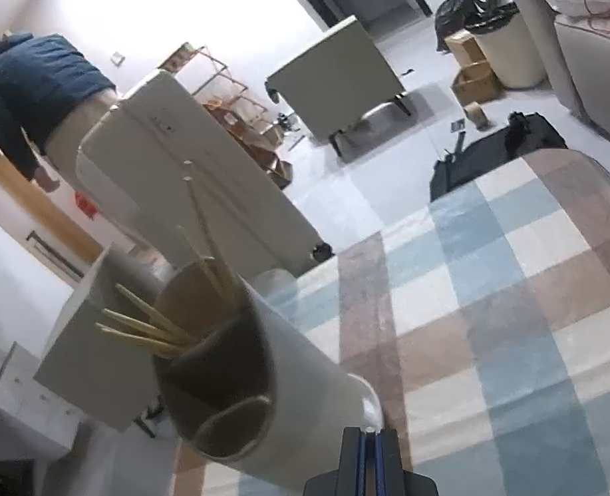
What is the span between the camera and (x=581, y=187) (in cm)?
33.2

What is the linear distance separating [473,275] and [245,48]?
2670 mm

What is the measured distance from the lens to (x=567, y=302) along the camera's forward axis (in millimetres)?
263

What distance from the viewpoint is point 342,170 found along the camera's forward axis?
1.662m

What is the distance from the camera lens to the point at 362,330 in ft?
1.289

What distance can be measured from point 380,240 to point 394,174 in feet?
3.043

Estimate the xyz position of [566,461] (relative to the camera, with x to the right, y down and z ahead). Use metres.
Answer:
(0.157, 0.124, 0.185)

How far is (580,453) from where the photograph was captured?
0.183 meters

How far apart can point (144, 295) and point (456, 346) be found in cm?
116.6

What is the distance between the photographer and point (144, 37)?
247.3 centimetres

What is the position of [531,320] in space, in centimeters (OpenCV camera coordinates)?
(17.1, 5.0, 27.5)

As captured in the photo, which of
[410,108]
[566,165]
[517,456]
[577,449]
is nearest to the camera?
[577,449]

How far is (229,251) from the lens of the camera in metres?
1.042

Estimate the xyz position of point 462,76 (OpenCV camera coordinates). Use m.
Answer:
(0.585, -0.714, 1.458)

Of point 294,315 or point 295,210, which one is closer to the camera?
point 294,315

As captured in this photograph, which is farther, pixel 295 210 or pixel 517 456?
pixel 295 210

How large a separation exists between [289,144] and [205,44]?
0.984 meters

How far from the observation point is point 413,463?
0.845 feet

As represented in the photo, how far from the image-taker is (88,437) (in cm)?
166.6

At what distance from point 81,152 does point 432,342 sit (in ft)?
2.952

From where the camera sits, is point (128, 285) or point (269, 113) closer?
point (128, 285)

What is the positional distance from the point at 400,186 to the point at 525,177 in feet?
2.942

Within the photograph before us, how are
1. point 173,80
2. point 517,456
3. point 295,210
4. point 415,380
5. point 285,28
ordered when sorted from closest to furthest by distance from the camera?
1. point 517,456
2. point 415,380
3. point 173,80
4. point 295,210
5. point 285,28
